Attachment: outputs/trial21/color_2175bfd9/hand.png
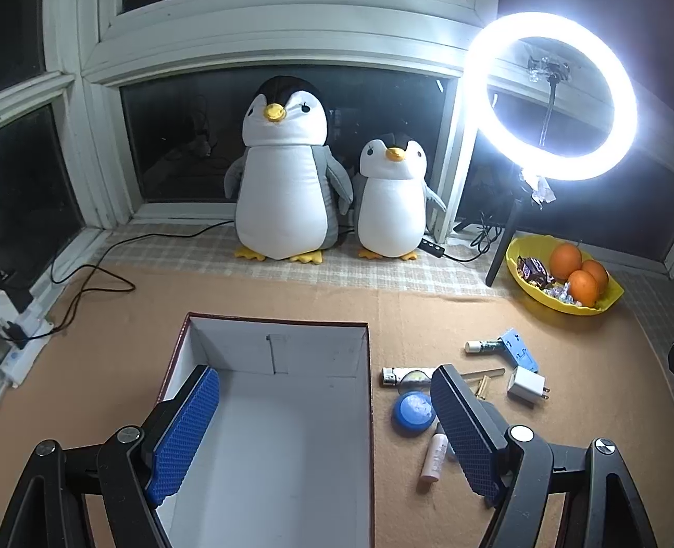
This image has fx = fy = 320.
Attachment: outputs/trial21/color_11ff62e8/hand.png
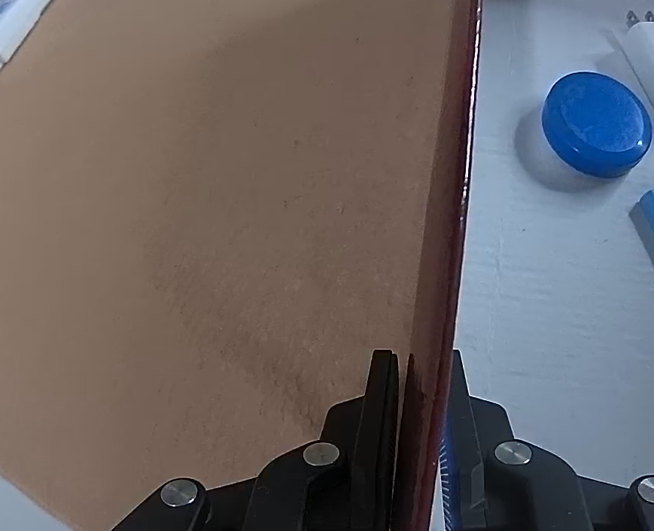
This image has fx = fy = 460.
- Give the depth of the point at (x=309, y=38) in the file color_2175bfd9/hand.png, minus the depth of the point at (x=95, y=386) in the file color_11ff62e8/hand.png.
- 203 mm
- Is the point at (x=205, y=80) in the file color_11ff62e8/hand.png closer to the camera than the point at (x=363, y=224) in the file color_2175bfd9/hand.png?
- Yep
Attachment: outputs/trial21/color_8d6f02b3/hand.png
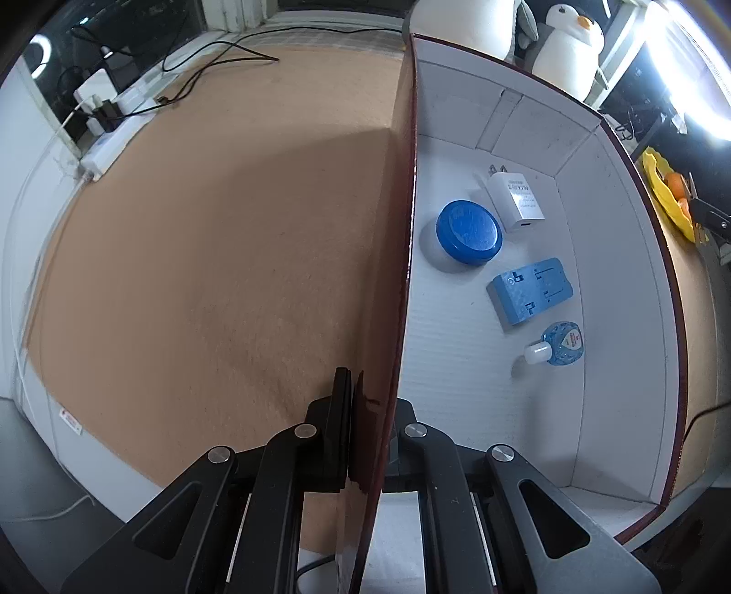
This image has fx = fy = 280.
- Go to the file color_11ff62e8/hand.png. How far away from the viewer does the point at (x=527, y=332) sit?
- ~158 mm
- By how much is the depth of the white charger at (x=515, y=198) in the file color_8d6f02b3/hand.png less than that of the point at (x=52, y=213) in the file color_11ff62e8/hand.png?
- 31 mm
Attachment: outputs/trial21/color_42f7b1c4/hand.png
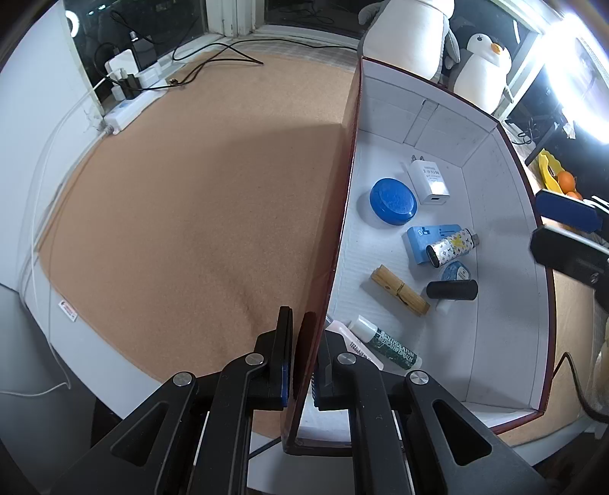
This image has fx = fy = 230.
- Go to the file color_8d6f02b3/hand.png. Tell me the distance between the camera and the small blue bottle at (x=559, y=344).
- ~159 mm
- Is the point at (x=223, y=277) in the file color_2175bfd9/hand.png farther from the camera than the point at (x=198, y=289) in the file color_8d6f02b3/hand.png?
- Yep
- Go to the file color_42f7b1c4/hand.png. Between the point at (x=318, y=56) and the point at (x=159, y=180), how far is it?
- ~413 mm
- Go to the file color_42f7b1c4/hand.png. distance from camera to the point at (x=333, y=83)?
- ~312 mm
